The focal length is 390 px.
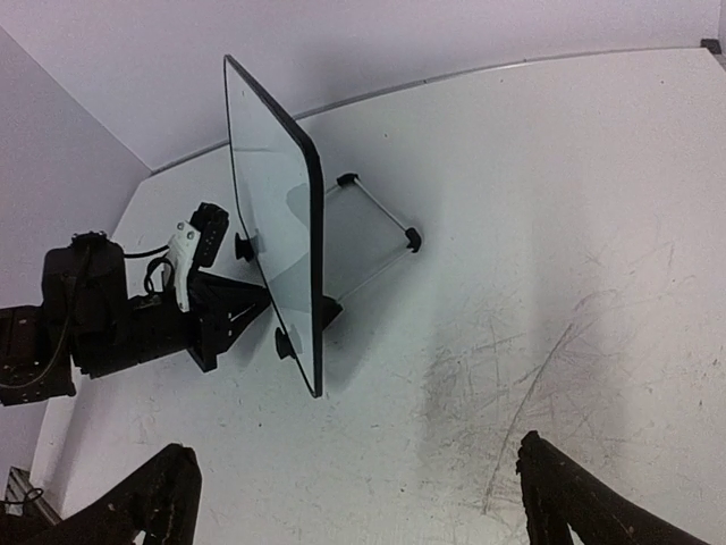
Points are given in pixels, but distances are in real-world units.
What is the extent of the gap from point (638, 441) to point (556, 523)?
19.9cm

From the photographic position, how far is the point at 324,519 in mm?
275

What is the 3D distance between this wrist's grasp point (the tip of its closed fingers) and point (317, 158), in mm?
134

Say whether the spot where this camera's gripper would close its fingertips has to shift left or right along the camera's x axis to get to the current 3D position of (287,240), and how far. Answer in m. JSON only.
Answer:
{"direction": "left", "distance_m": 0.045}

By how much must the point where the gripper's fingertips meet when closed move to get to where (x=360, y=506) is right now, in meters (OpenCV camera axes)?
(0.002, 0.132, 0.176)

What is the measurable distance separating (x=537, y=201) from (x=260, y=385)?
1.053 ft

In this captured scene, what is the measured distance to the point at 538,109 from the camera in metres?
0.387

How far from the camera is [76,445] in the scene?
466 millimetres

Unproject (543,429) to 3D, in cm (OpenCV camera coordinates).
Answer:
(13.5, 11.1, 24.2)

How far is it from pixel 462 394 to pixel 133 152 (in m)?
0.898

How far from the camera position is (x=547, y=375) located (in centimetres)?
25.9

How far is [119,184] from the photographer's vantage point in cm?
78.5

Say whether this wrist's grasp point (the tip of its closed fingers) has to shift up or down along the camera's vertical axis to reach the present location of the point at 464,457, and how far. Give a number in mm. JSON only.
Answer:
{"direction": "down", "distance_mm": 83}

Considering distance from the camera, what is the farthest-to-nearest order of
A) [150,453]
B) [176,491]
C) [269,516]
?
1. [150,453]
2. [269,516]
3. [176,491]

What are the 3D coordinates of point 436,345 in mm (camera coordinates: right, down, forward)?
(67, 59, 312)

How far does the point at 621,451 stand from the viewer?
20.7 centimetres

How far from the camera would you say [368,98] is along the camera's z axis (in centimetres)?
56.6

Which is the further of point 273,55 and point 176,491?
point 273,55

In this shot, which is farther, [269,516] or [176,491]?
[269,516]

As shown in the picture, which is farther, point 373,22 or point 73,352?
point 373,22

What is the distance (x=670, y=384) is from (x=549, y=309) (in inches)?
4.54

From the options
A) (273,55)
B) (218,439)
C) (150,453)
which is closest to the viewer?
(218,439)

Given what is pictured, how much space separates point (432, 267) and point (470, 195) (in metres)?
0.086

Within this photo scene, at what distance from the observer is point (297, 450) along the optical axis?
0.319 metres

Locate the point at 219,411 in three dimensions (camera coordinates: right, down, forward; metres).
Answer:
(-0.142, 0.144, 0.377)

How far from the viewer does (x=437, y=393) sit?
0.958ft

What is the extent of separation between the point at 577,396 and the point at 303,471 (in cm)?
23.0
